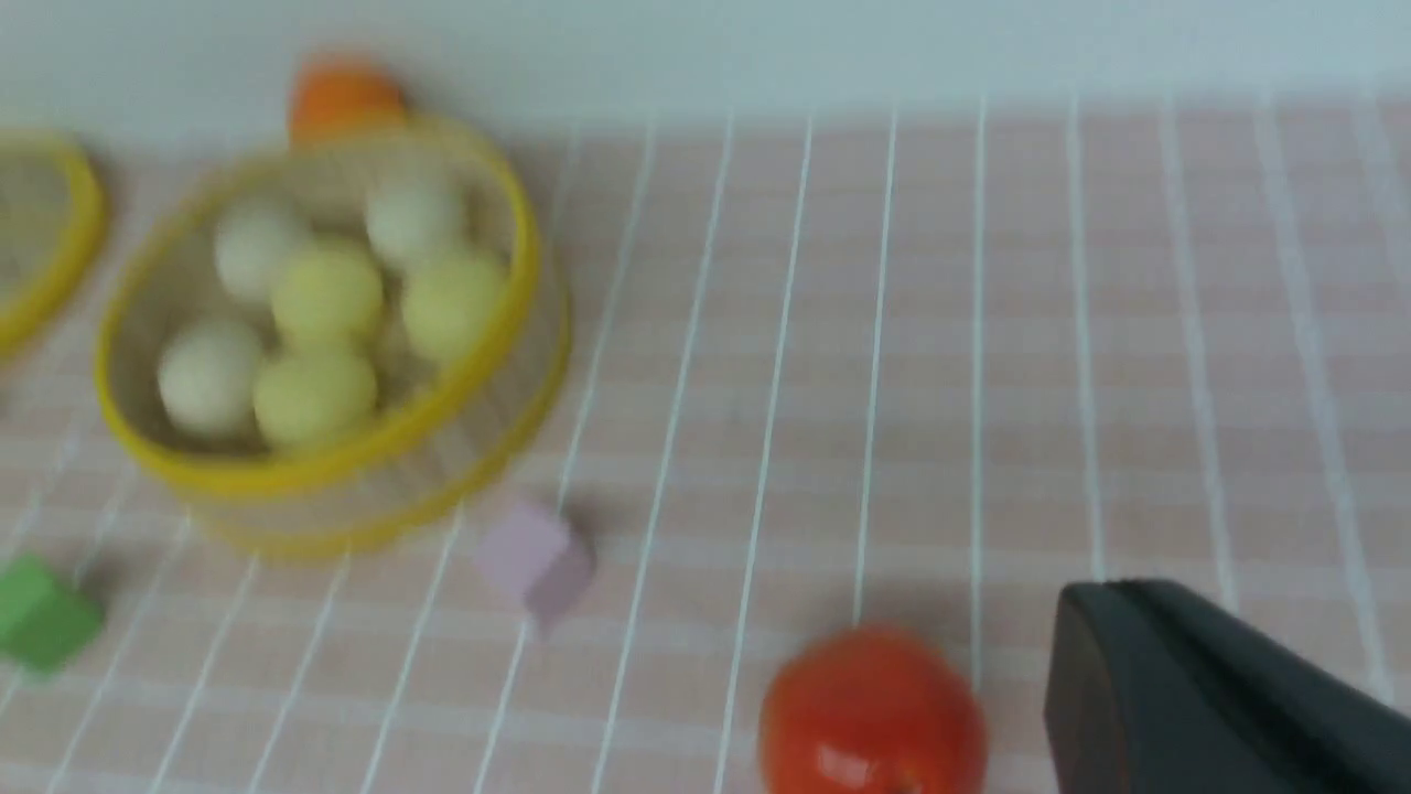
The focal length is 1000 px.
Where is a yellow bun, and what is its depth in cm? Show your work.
Pixel: (325, 301)
Opposite edges: (271, 297), (382, 285)
Apparent size = √((382 − 271)² + (297 − 285)²) = 112 px
Physical size ≈ 5.2 cm
Distance = focal length × physical size ÷ apparent size = 1000 × 5.2 ÷ 112 = 46.4 cm
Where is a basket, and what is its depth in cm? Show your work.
Pixel: (325, 503)
Opposite edges: (119, 440), (540, 252)
Apparent size = √((540 − 119)² + (440 − 252)²) = 461 px
Physical size ≈ 19.7 cm
Distance = focal length × physical size ÷ apparent size = 1000 × 19.7 ÷ 461 = 42.7 cm
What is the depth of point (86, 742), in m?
0.45
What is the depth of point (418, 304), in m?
0.48
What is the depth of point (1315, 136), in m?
0.54
